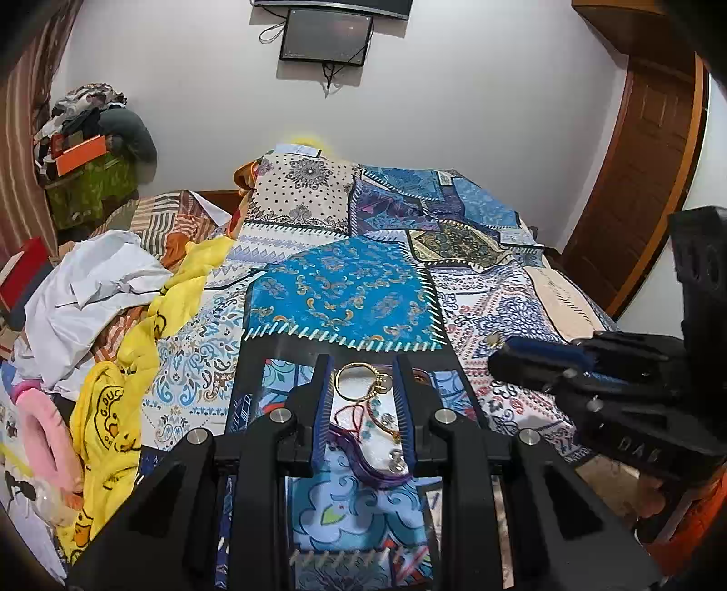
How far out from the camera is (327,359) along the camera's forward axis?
11.5cm

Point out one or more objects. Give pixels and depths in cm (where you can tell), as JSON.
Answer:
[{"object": "yellow duck-print garment", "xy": [108, 409]}, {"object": "purple cord", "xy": [363, 463]}, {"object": "patchwork blue quilt", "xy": [350, 296], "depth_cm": 32.8}, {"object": "beaded bracelet", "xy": [370, 423]}, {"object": "gold bangle", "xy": [357, 381]}]

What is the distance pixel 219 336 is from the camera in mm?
253

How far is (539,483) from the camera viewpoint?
0.05 metres

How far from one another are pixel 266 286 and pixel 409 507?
0.25m

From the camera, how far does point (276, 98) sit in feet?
3.57

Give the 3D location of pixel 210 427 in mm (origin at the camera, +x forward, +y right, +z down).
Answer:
(202, -139, 120)

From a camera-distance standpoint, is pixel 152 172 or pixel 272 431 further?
pixel 152 172

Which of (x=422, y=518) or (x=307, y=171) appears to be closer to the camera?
(x=422, y=518)

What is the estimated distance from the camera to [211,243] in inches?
19.21

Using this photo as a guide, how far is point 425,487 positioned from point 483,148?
67.83 inches

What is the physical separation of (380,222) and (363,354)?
440 mm

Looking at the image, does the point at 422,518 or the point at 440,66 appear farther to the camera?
the point at 440,66

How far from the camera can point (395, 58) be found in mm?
1020

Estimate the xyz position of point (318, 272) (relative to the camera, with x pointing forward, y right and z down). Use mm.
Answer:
(337, -56, -25)

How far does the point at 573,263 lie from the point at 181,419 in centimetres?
246.6

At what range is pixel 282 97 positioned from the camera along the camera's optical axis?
1090mm

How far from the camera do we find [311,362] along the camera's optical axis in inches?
9.80
